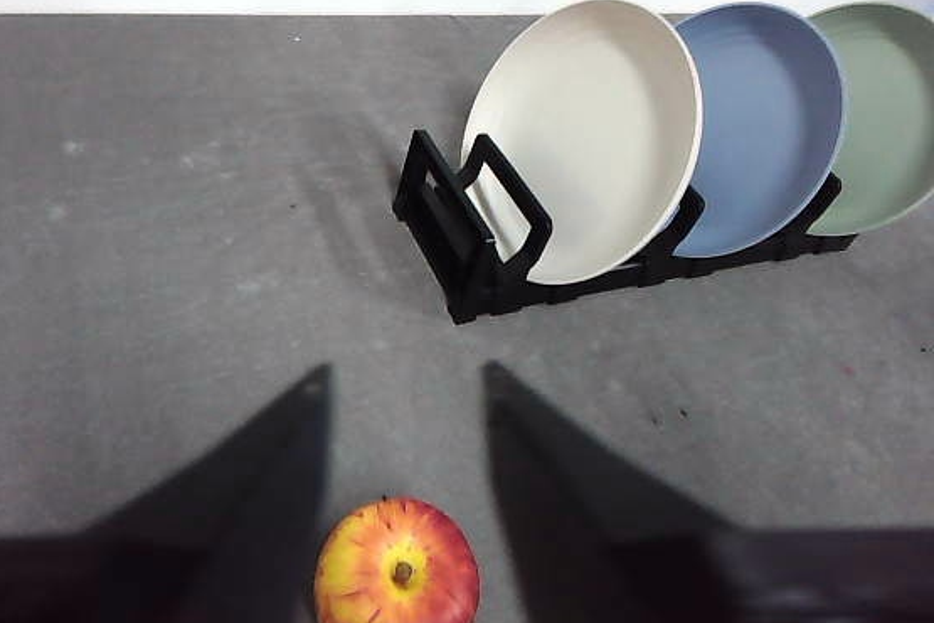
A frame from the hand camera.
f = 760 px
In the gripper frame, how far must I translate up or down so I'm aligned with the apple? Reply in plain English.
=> Target offset 7.0 inches down.
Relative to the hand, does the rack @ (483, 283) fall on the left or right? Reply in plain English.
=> Right, judging by the image.
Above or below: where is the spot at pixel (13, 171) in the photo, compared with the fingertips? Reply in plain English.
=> The spot at pixel (13, 171) appears above the fingertips in the photo.
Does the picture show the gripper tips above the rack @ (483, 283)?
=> No.
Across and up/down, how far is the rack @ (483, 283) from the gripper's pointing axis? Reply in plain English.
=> It's 2.0 inches right and 5.5 inches down.
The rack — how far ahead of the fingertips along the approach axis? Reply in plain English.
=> 13.9 inches more.
